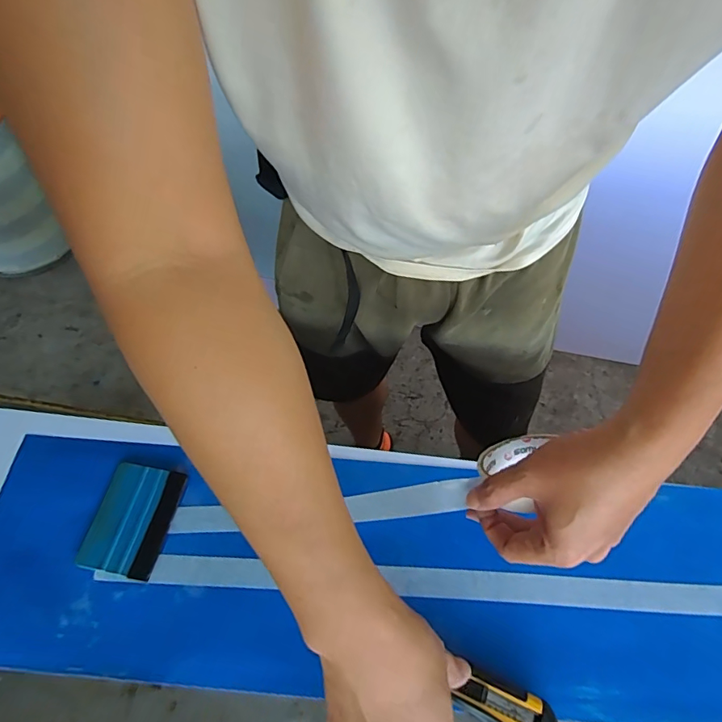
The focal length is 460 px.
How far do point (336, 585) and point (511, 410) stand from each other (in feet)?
1.690

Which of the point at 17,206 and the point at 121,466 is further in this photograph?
the point at 17,206

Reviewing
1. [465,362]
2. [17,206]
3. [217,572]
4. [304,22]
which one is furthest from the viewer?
[17,206]

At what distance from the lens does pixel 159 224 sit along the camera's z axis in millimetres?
212

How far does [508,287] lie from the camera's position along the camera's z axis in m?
0.525

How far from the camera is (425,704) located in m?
0.269

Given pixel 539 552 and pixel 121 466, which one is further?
pixel 121 466

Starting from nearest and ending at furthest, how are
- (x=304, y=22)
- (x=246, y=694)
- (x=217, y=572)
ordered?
(x=304, y=22) → (x=246, y=694) → (x=217, y=572)

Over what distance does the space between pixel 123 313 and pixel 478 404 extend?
1.952 feet

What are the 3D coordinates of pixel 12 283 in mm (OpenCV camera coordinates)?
(-1147, -257, 1513)

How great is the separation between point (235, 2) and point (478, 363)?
0.474 metres

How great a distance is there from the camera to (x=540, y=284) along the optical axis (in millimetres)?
527

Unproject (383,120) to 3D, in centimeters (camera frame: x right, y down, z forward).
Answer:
(1.2, -13.3, 25.4)

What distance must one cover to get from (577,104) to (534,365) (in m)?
0.396

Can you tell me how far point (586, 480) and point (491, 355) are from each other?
0.315m

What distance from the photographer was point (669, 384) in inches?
10.75

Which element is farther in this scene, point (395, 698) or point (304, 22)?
point (395, 698)

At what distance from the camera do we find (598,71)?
0.240 metres

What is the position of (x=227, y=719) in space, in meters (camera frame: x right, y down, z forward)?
(-0.107, 0.288, 0.368)

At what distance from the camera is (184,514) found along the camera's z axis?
44.1 centimetres

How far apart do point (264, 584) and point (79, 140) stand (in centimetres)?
37.6

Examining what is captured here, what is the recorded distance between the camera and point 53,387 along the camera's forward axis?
1.338 metres

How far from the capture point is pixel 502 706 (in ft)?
1.193
